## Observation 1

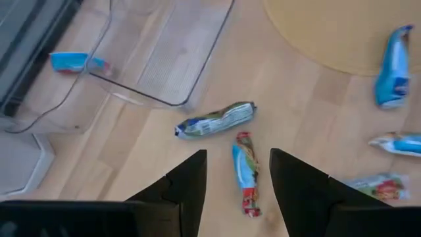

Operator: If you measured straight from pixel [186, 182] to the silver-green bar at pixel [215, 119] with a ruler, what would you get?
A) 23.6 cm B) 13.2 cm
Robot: A) 23.6 cm
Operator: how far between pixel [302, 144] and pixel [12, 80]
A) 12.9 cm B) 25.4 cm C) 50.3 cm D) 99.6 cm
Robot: C) 50.3 cm
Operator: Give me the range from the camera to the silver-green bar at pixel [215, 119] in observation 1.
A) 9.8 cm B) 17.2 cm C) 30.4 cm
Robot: C) 30.4 cm
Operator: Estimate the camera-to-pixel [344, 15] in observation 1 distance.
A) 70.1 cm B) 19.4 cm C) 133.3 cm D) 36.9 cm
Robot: D) 36.9 cm
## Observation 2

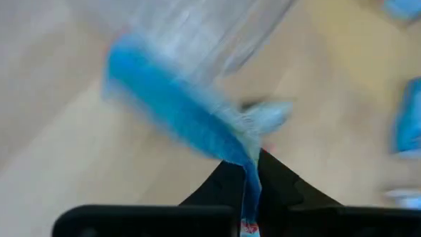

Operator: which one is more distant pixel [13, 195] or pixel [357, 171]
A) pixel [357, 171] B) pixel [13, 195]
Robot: A) pixel [357, 171]
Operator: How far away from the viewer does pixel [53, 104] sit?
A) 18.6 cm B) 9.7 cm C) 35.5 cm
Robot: A) 18.6 cm
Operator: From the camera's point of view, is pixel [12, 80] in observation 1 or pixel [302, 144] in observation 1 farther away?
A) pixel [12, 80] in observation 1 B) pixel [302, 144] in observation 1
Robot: A) pixel [12, 80] in observation 1
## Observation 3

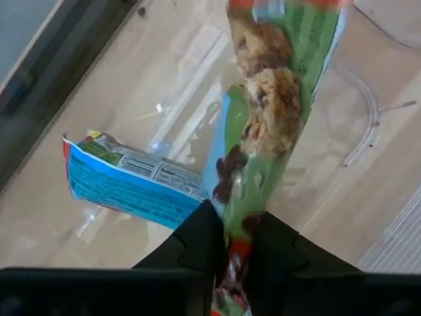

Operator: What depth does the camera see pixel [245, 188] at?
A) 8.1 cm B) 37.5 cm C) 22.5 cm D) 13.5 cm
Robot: A) 8.1 cm
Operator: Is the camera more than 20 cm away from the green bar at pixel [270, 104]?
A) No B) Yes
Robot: A) No
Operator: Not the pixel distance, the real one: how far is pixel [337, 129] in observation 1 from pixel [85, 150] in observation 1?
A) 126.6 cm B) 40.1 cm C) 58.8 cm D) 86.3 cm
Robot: B) 40.1 cm
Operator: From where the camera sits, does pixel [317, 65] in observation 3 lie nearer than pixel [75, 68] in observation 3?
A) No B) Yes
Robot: B) Yes
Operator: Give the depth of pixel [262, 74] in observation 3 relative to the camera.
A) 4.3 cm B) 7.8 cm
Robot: B) 7.8 cm
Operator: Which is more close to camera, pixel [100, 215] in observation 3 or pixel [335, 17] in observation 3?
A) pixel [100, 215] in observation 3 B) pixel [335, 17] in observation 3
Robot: B) pixel [335, 17] in observation 3
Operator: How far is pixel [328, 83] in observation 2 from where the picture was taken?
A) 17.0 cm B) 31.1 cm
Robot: B) 31.1 cm
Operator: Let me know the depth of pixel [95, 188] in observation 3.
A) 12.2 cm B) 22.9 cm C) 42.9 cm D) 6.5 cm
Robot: A) 12.2 cm
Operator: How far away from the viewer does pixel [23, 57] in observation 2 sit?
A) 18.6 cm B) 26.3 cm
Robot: A) 18.6 cm
